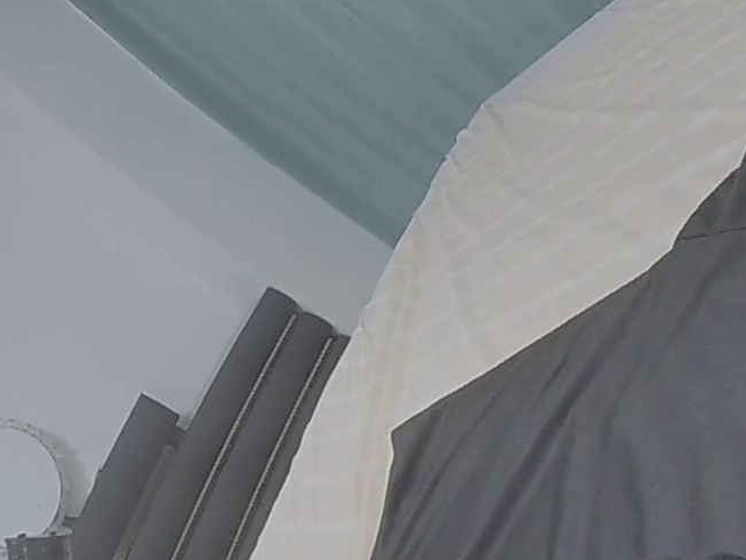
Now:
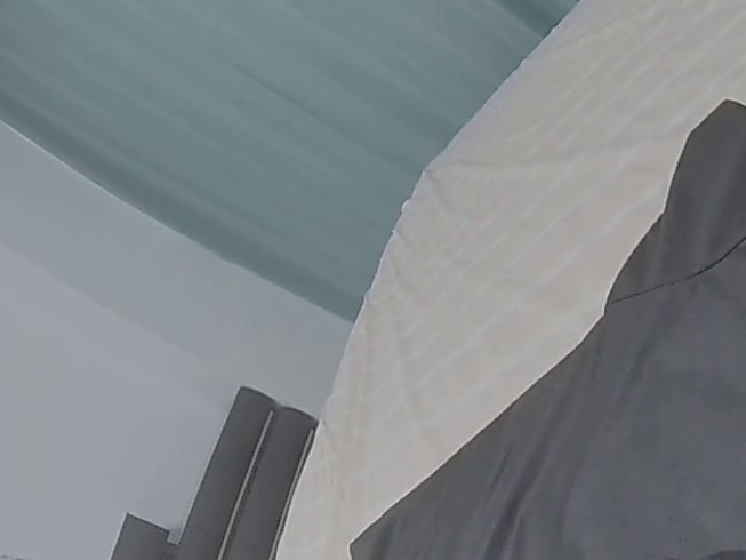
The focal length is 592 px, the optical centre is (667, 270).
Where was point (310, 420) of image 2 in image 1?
[331, 328]
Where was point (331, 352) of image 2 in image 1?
[371, 263]
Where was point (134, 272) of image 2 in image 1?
[179, 163]
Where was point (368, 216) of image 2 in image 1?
[416, 140]
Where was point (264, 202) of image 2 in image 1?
[316, 113]
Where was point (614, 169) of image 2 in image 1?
[686, 127]
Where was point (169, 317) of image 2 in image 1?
[208, 211]
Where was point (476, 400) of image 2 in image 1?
[533, 314]
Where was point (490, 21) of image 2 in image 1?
out of view
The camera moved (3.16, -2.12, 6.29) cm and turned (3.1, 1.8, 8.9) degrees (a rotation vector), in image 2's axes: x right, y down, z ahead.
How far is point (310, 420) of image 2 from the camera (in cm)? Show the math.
In image 1: (331, 328)
Lens distortion: too large to triangulate
Estimated depth ≈ 213.6 cm
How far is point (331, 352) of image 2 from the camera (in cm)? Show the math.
In image 1: (371, 263)
Lens distortion: too large to triangulate
Estimated depth ≈ 237.0 cm
